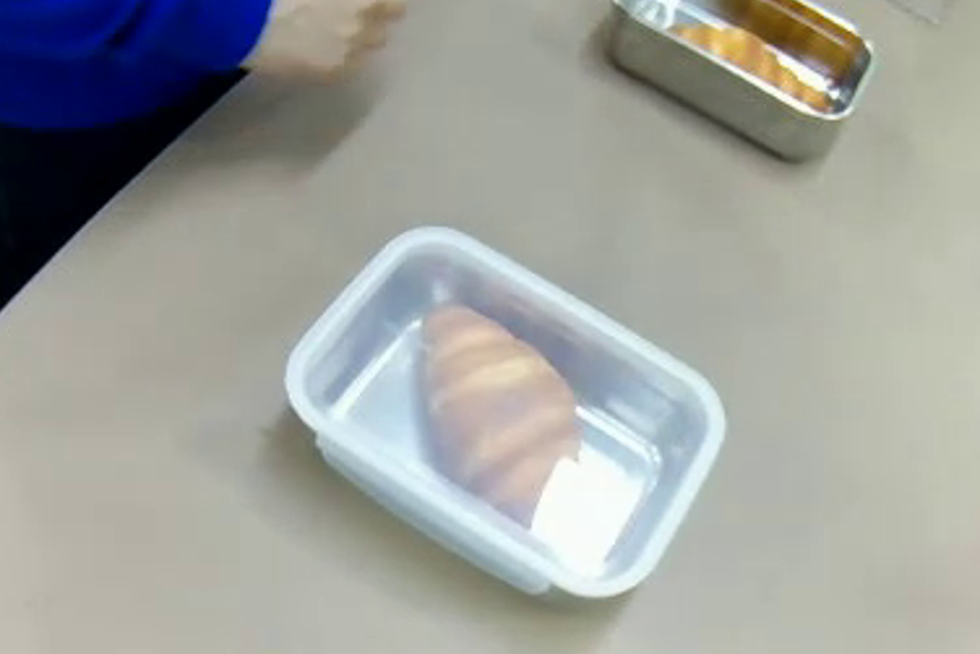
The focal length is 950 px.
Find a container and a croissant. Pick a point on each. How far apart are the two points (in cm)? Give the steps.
Container: pixel (647, 420), depth: about 48.9 cm
Croissant: pixel (496, 405), depth: about 45.2 cm
Difference in the image plane: about 8.2 cm
Depth difference = 48.9 - 45.2 = 3.7 cm
Distance = sqrt(difference in the image plane^2 + depth difference^2) = sqrt(8.2^2 + 3.7^2) = 9.0 cm
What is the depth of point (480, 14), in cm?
64.6
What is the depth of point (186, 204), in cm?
53.7
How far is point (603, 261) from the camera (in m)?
0.553
